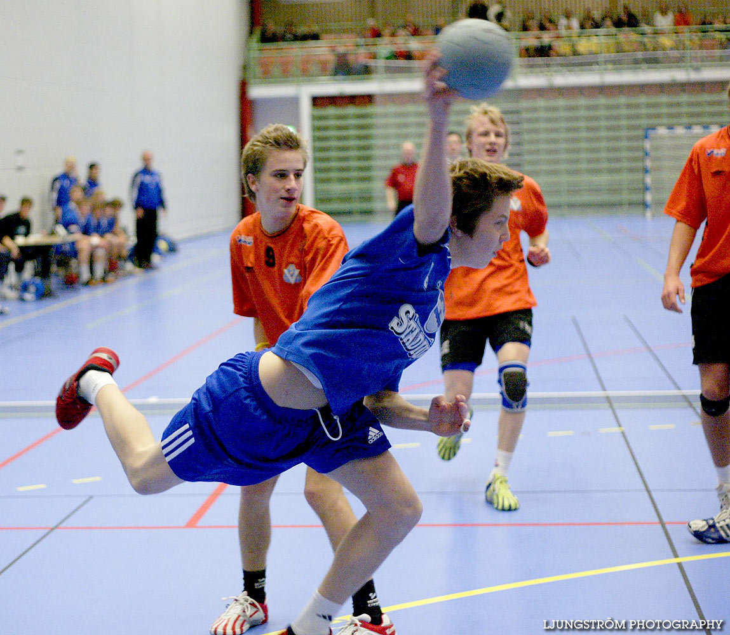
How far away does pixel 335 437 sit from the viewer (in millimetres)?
2191

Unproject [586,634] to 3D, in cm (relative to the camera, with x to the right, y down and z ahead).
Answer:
(69, 98, 255)

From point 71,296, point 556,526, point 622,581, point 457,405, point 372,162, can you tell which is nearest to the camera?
point 457,405

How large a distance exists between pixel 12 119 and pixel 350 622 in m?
10.9

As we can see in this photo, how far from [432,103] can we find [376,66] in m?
20.0

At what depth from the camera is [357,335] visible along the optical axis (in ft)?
6.77

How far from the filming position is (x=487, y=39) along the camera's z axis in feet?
6.00

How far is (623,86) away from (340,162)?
7.80 metres

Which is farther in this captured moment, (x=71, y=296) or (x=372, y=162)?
(x=372, y=162)

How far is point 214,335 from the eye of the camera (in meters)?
8.05

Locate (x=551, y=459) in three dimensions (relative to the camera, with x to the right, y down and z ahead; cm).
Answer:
(99, 75, 437)

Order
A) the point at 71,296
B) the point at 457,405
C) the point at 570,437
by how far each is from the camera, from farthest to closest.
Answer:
the point at 71,296
the point at 570,437
the point at 457,405

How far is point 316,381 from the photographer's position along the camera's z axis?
2.10 m

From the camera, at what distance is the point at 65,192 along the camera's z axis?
12.1 m

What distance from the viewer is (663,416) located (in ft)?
16.4

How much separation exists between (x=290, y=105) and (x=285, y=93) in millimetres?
1501

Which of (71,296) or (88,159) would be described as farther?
(88,159)

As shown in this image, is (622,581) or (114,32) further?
(114,32)

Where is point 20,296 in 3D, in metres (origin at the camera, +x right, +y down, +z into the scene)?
(-4.44, -0.27, 10.63)

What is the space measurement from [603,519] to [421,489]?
88cm

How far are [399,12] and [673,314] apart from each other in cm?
1918

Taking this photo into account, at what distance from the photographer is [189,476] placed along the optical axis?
225cm

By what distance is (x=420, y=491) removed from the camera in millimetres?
3969
